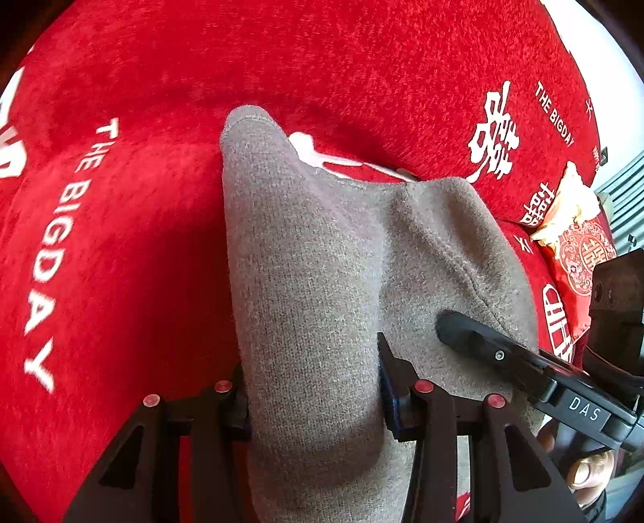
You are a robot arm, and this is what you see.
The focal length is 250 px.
**How much distance separates the camera from the folded grey knit garment at (314,282)?**
From the lens, the folded grey knit garment at (314,282) is about 0.091 m away.

**How much distance separates the camera from the red plush cover at (120,241)?**
From the lens, the red plush cover at (120,241) is about 0.139 m away.

**How much distance separates the camera from the surface at (224,431)?**
From the lens, the surface at (224,431) is about 0.063 m away.

**How much distance separates the camera from the surface at (265,421)?**
From the lens, the surface at (265,421) is about 0.072 m away.

**How much distance separates the camera from the surface at (430,414)?**
From the lens, the surface at (430,414) is about 0.066 m away.

